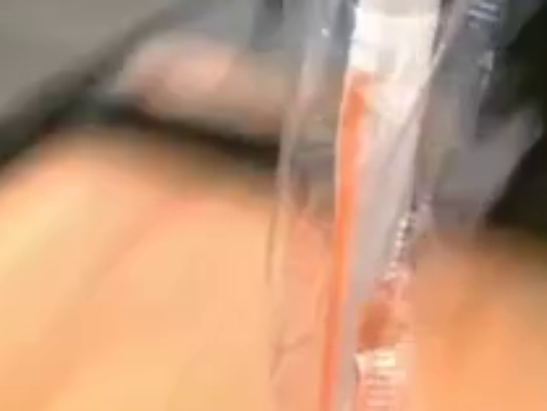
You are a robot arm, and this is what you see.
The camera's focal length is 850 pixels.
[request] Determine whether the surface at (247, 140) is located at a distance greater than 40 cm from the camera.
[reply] Yes.
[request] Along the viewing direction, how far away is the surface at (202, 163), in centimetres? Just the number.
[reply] 66.8
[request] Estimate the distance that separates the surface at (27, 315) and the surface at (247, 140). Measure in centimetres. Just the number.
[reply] 26.7
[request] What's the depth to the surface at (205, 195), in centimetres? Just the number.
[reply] 64.4
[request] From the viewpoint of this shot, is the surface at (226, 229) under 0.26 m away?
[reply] No.
